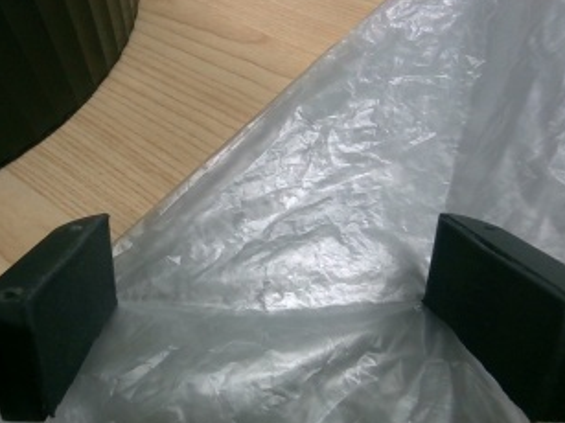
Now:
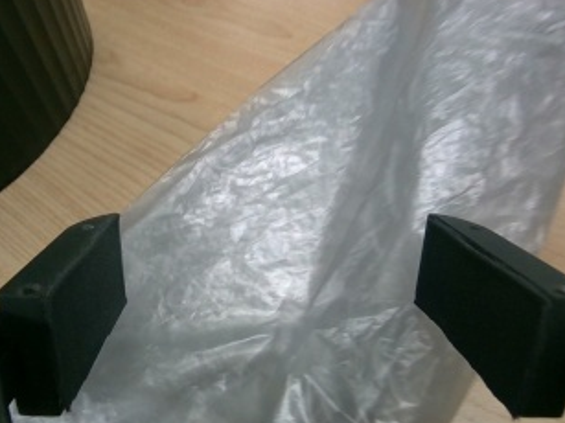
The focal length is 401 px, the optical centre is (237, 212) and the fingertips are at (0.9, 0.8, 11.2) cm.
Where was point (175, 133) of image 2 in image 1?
[248, 77]
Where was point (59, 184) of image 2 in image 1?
[115, 132]
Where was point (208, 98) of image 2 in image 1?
[281, 40]
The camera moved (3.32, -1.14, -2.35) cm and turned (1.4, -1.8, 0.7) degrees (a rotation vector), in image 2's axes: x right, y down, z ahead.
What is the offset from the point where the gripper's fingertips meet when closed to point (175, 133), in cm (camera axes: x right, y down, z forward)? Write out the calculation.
Same point in image 1: (248, 77)
Lens distortion: small
Corrected for the turn = (248, 77) rotated by (-1.4, 1.8, -0.7) degrees = (259, 87)
Shift in x = 259 - 175 = 84 px
Pixels from centre = 259 - 237 = 22 px
Depth = (focal length · move right - pixels from centre · move ahead) / shift = (401 · 3.32 - 22 · (-2.35)) / 84 = (1331.32 - (-51.7)) / 84 = 1383.02 / 84 = 16.5 cm
Right of the camera = (x - centre x) · depth / focal length = (175 - 237) · 16.5 / 401 = -2.6 cm
Down from the camera = (y - centre y) · depth / focal length = (133 - 212) · 16.5 / 401 = -3.3 cm
Offset = (right, down, depth) - fingertips = (-2.6, -3.3, 16.5) - (0.9, 0.8, 11.2) = (-3.5, -4.1, 5.3) cm
Between the fingers? no
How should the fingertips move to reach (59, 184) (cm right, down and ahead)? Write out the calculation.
Same point in image 1: (115, 132)
Lens distortion: small
Corrected for the turn = (115, 132) rotated by (-1.4, 1.8, -0.7) degrees = (128, 144)
Shift in x = 128 - 59 = 69 px
Pixels from centre = 128 - 237 = -109 px
Depth = (focal length · move right - pixels from centre · move ahead) / shift = (401 · 3.32 - (-109) · (-2.35)) / 69 = (1331.32 - 256.15) / 69 = 1075.17 / 69 = 15.6 cm
Right of the camera = (x - centre x) · depth / focal length = (59 - 237) · 15.6 / 401 = -6.9 cm
Down from the camera = (y - centre y) · depth / focal length = (184 - 212) · 15.6 / 401 = -1.1 cm
Offset = (right, down, depth) - fingertips = (-6.9, -1.1, 15.6) - (0.9, 0.8, 11.2) = (-7.8, -1.9, 4.4) cm
Between the fingers? no
